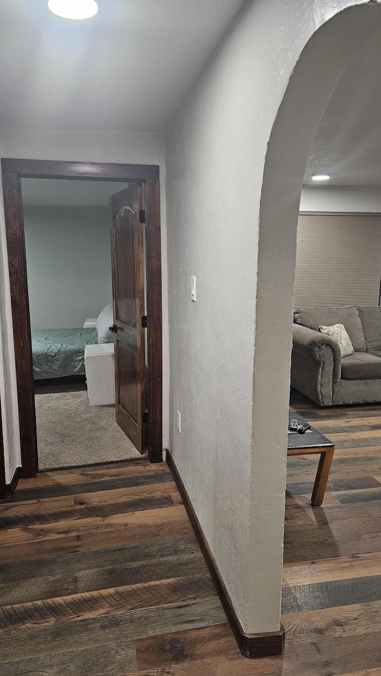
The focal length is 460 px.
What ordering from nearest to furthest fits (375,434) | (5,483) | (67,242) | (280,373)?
(280,373)
(5,483)
(375,434)
(67,242)

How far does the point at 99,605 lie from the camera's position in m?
1.94

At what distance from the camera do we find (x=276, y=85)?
1277 mm

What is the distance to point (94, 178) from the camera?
3.01 meters

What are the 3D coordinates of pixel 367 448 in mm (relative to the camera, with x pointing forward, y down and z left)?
(3618, 869, -1393)

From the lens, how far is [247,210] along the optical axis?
1.52 m

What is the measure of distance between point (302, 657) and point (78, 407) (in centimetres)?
328

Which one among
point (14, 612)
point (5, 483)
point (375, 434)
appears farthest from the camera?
point (375, 434)

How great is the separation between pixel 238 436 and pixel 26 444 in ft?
6.28

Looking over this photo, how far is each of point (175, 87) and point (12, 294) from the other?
1.59 m

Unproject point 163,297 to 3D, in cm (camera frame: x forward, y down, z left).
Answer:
(318, -28, 19)

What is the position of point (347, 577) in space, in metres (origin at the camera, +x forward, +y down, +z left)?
(2.13, 1.11, -0.73)

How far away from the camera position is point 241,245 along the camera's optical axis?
1.60 meters

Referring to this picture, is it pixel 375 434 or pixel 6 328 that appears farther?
pixel 375 434

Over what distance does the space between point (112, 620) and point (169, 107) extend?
2496mm

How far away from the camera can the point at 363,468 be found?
3.26 meters

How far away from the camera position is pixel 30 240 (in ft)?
22.2

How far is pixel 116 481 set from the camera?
3047 millimetres

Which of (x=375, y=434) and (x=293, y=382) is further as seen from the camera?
(x=293, y=382)

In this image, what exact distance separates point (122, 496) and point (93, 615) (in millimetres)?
972

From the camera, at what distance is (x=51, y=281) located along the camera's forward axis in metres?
6.97

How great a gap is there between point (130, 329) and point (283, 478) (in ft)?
6.85

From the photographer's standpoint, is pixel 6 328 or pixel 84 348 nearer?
pixel 6 328
